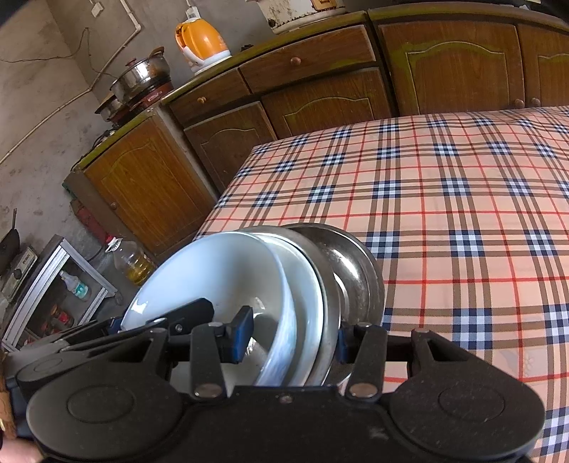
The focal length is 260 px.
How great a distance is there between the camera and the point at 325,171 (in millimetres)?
437

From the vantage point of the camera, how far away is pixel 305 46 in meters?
0.520

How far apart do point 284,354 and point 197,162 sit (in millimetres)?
1076

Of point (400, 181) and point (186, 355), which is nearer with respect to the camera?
point (186, 355)

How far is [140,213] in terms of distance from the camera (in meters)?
1.015

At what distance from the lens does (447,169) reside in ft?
1.065

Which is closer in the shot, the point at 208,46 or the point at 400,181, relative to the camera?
the point at 400,181

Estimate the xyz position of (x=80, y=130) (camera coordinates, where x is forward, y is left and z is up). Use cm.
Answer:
(139.4, 154.6, 89.9)

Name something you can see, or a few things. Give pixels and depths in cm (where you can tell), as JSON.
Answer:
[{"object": "white plate", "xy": [306, 295]}, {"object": "metal shelf", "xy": [53, 295]}, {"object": "white bowl", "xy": [213, 274], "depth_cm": 16.5}]

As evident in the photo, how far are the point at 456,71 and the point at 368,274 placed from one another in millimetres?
594

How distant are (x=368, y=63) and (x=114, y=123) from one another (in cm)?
137.0

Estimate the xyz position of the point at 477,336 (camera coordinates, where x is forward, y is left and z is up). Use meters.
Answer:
(0.179, -0.169, -0.076)

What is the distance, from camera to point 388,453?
0.121ft

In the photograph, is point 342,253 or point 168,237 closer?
point 342,253

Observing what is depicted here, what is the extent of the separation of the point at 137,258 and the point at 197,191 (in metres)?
0.408

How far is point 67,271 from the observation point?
3.378ft

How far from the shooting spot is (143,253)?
1087 mm

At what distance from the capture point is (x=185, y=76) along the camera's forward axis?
3.404 ft
